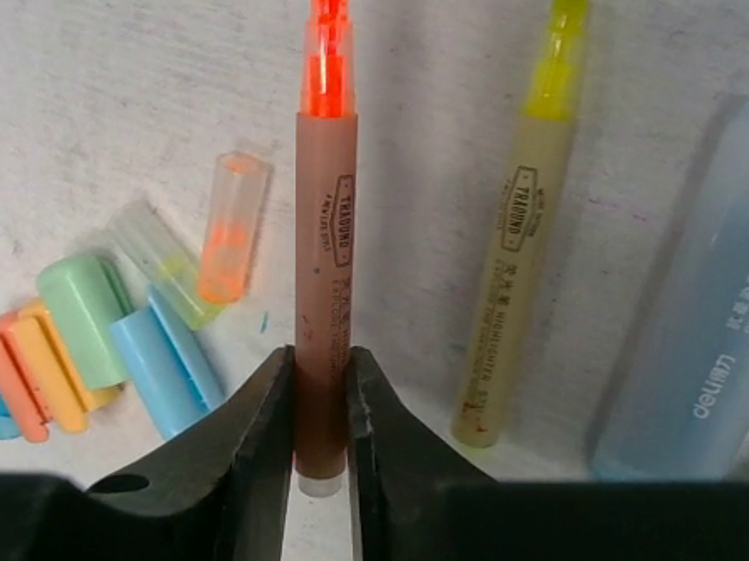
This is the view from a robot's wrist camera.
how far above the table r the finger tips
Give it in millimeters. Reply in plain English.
The drop is 22 millimetres.

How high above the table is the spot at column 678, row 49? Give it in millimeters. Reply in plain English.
Its height is 0 millimetres.

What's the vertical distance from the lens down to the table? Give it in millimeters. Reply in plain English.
The camera is at 136 millimetres.

